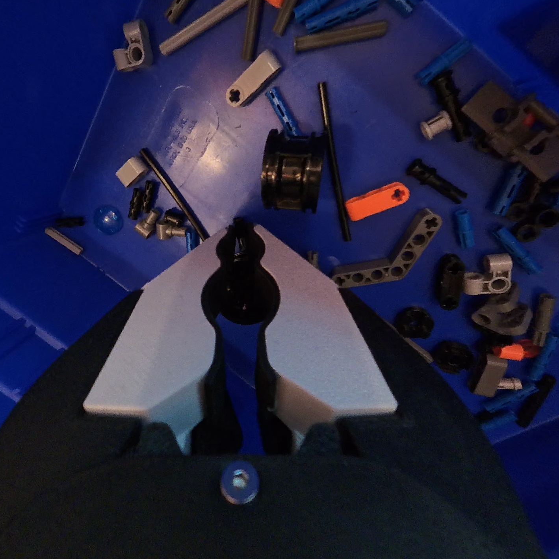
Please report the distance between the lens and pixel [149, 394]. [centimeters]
I'd say 6.4 centimeters.
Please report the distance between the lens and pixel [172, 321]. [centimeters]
I'd say 8.1 centimeters.
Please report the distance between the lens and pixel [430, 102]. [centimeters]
I'd say 11.9 centimeters.
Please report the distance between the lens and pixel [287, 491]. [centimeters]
I'd say 5.0 centimeters.
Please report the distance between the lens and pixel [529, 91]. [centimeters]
I'd say 11.1 centimeters.
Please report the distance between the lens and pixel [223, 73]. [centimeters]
I'd say 12.1 centimeters.
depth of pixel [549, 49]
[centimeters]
9.1 centimeters from the camera.
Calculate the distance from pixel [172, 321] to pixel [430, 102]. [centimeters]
About 11.7 centimeters apart.
